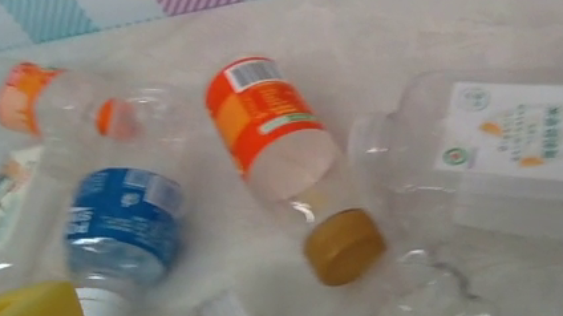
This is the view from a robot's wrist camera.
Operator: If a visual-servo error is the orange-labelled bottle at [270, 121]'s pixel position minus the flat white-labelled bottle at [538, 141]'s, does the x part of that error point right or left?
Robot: left
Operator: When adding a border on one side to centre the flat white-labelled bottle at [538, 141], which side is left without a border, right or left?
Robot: left
